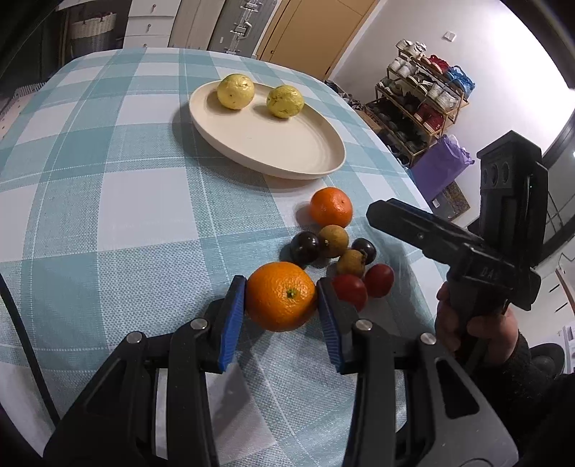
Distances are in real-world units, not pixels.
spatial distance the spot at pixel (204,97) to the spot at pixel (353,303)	26.9 centimeters.
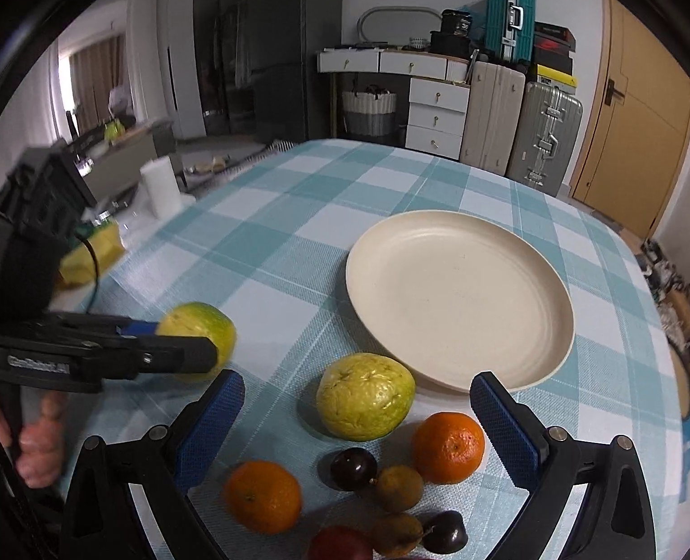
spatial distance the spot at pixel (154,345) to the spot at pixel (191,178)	187.9 centimeters.
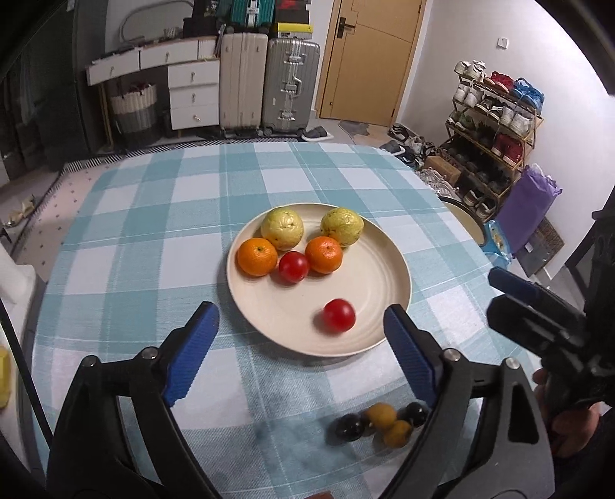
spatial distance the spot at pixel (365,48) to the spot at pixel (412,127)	96.1 centimeters.
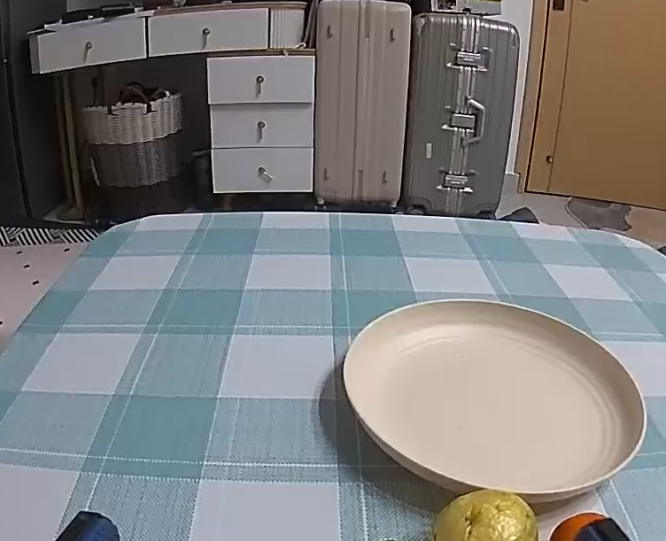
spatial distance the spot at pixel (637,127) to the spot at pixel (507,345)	231.2 centimeters.
